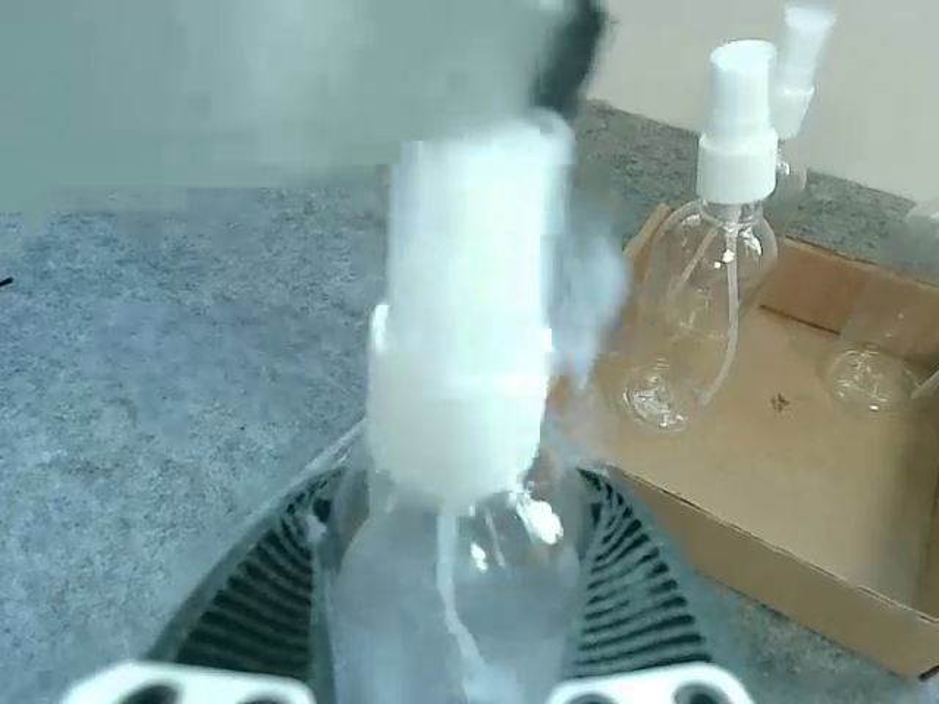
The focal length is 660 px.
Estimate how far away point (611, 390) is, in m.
0.29
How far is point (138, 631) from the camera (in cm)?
21.8
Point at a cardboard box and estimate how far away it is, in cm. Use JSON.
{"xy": [797, 499], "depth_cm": 25.1}
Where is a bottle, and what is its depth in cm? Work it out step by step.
Location: (712, 255)
Opposite edges: (666, 220), (776, 255)
Size in pixels = sqrt((776 - 666)^2 + (255 - 220)^2) = 115 px
Physical size ≈ 3.8 cm
Depth = focal length * physical size / size in pixels = 660 * 3.8 / 115 = 21.8 cm
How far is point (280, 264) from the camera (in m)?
0.35
